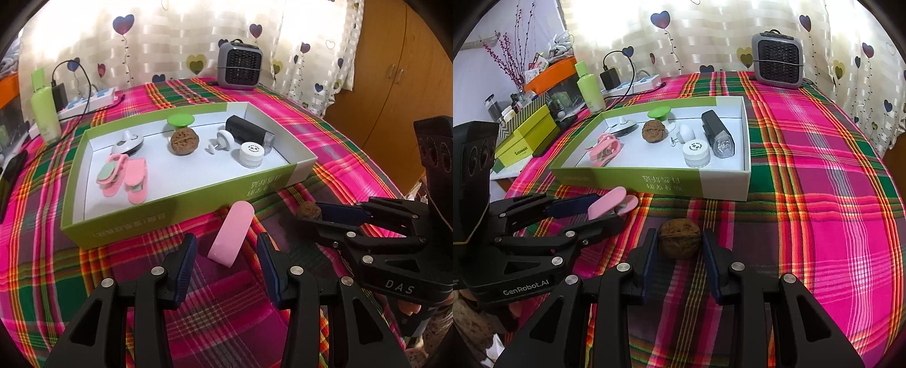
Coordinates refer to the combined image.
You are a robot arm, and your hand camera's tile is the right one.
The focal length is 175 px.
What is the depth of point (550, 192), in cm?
21.3
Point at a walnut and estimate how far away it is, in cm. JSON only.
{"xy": [679, 238], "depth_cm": 10.9}
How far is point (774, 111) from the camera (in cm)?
22.3
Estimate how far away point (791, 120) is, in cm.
20.1
